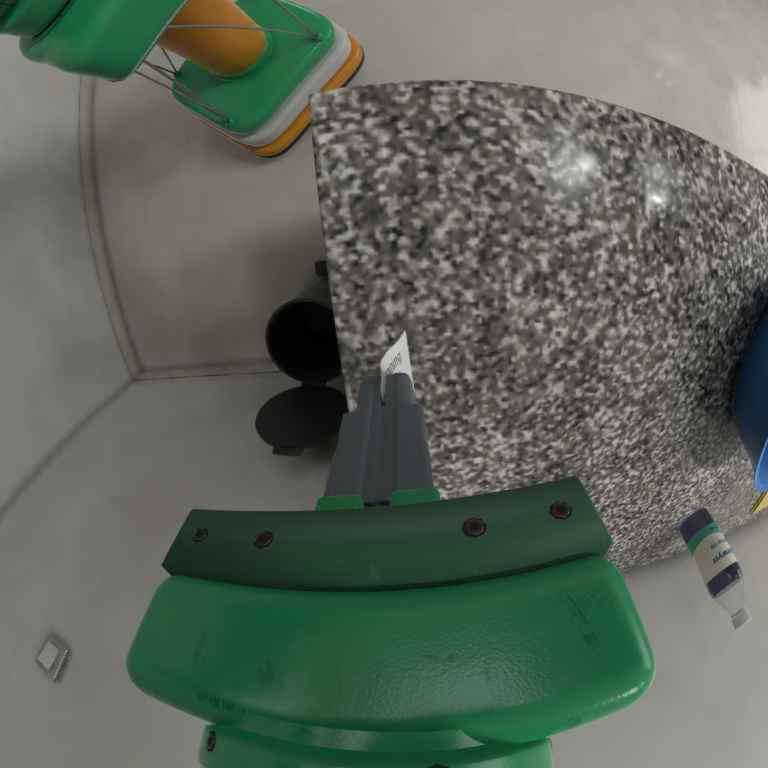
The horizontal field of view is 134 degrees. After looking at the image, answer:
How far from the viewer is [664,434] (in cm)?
25.6

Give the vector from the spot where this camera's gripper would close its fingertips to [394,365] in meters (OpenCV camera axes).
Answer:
(0.003, -0.017, 0.011)

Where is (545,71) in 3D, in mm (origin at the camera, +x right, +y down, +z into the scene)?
(541, -1047, 641)

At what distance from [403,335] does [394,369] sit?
26mm

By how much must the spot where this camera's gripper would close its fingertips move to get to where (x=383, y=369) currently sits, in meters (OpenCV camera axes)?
(-0.003, -0.014, -0.003)

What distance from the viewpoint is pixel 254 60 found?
1.557ft

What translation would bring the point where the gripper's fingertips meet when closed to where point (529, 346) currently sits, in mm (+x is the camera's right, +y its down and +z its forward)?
(105, -36, 73)

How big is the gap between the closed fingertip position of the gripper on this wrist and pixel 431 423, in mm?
122

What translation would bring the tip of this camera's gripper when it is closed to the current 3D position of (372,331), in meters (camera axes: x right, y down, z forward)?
(-0.011, -0.045, 0.078)

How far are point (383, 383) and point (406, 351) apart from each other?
5.5cm

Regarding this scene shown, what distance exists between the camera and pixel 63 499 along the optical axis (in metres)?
0.614

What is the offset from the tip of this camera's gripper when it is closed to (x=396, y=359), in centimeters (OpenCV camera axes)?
(0.4, -2.0, 1.4)

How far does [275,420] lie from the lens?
0.781 meters

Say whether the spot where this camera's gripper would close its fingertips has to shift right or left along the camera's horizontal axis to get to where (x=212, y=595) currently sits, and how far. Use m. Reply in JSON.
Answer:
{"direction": "left", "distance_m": 0.035}

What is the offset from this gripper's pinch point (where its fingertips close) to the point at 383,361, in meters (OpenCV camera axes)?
(-0.003, -0.018, 0.000)

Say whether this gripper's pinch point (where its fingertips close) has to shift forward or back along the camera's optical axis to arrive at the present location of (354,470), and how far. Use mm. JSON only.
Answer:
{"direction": "back", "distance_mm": 62}

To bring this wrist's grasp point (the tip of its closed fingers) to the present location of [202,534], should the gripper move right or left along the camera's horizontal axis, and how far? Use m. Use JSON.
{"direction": "left", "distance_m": 0.045}

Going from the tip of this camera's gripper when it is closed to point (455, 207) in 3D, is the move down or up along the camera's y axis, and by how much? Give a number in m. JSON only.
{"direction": "up", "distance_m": 0.119}

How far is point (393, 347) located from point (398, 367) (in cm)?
1.1

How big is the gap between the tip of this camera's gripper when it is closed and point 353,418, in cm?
3.9
